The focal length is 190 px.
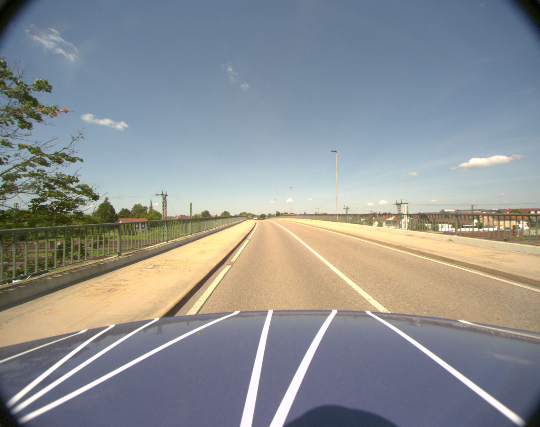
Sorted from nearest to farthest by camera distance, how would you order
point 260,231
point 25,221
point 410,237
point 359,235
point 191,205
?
point 25,221
point 410,237
point 359,235
point 260,231
point 191,205

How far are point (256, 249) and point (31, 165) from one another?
318 inches

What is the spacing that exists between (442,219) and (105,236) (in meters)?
12.4

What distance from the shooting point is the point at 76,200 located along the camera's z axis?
7449 millimetres

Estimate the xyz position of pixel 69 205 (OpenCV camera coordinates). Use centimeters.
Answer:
(-655, -32, 615)

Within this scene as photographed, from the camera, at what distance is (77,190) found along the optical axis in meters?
6.15

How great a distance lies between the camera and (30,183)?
5.03 metres

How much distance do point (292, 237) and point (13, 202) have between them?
1139 cm

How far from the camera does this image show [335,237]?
1219 cm

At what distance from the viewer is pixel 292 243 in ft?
33.8

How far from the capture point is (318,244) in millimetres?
9821

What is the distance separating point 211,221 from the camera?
13823 mm

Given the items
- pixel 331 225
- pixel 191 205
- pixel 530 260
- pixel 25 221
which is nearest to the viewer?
pixel 530 260

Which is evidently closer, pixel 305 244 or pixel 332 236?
pixel 305 244

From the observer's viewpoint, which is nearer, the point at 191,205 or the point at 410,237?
the point at 410,237

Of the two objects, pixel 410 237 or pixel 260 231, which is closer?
pixel 410 237

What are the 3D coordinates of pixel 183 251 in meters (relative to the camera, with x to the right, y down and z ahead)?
(-3.63, 1.50, 7.84)

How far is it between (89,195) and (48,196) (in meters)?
1.00

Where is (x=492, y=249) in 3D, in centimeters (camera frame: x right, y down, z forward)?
(746, 113, 640)

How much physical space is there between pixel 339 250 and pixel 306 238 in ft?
13.1

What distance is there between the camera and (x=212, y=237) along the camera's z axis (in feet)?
39.8

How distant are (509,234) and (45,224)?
1406cm

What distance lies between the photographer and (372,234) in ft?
39.9
